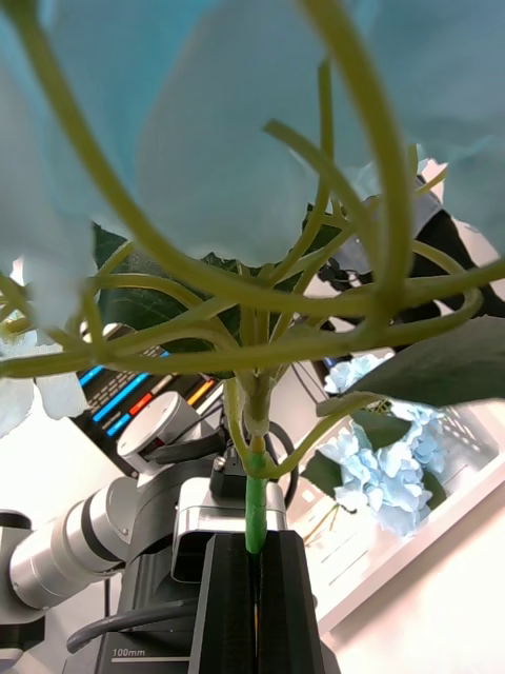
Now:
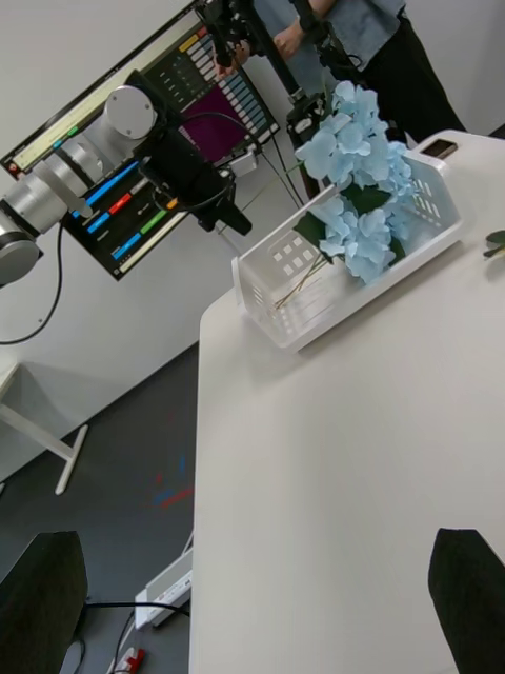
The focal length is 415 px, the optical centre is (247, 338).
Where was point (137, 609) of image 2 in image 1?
out of view
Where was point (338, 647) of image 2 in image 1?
out of view
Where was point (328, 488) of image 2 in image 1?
out of view
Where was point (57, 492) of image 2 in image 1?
out of view
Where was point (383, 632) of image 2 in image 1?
out of view
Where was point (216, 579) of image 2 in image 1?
out of view
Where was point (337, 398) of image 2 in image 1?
out of view
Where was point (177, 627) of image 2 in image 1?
out of view
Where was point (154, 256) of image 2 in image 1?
hidden
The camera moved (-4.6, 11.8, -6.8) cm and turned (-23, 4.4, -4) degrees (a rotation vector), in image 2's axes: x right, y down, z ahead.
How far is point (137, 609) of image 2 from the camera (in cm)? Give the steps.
Match in image 1: out of view, so can't triangulate
Depth: about 151.1 cm
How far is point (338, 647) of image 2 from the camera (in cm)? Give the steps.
Match in image 1: out of view, so can't triangulate
Depth: about 36.1 cm
